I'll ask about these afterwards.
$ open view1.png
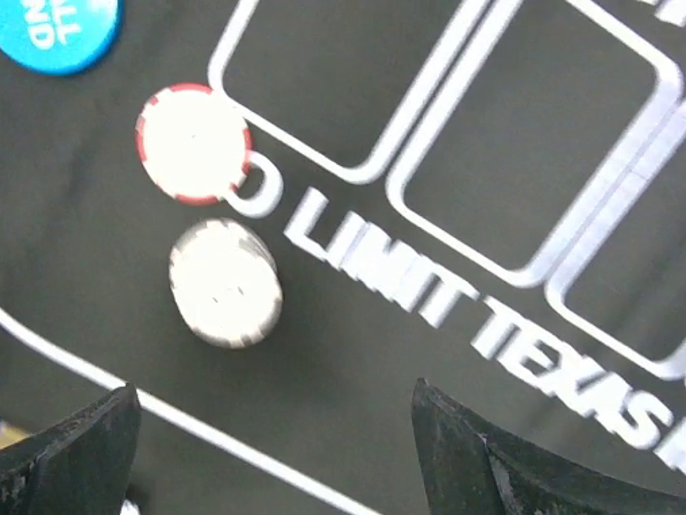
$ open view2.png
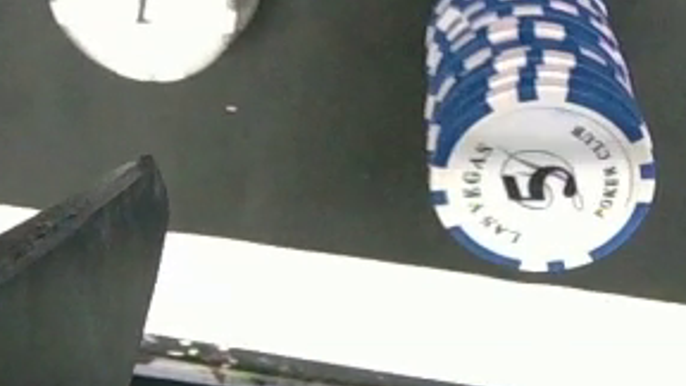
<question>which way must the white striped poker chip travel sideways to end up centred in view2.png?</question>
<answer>Left</answer>
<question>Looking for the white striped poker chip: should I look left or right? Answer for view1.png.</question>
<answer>Left</answer>
